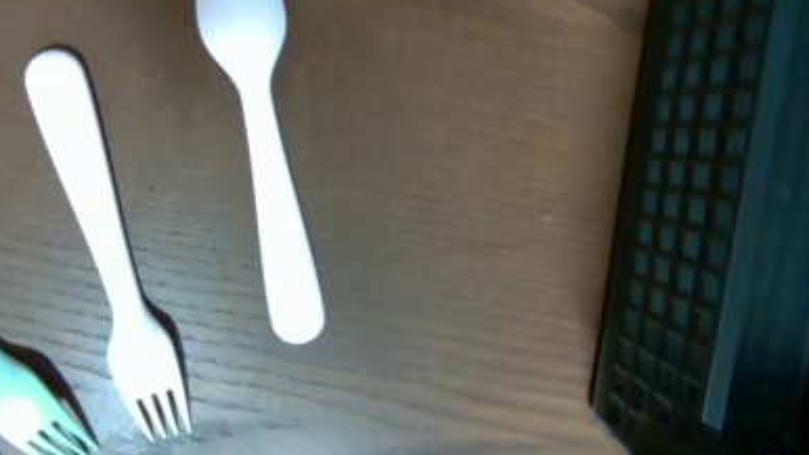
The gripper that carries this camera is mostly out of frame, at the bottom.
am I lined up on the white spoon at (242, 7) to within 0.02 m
No.

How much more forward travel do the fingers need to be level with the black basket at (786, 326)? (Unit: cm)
18 cm.

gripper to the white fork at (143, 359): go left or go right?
Left.

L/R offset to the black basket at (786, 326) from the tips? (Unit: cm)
Right 22 cm.

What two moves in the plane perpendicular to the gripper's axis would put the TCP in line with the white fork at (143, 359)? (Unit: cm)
Left 6 cm, then down 10 cm.

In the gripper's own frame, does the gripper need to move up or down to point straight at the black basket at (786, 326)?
Down.

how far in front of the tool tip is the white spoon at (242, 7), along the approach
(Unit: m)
0.20 m.

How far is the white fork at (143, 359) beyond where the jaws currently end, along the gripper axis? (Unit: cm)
15 cm.

